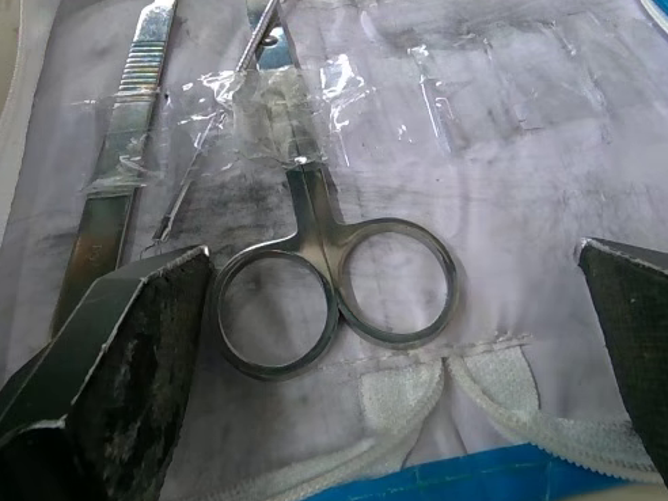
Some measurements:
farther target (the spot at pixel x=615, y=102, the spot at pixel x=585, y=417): the spot at pixel x=615, y=102
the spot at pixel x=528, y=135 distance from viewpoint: 11.6 cm
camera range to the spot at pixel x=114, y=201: 10.9 cm
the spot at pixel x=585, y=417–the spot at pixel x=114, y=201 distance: 9.7 cm
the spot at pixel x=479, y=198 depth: 10.9 cm
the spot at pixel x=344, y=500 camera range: 8.2 cm
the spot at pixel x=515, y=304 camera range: 9.8 cm
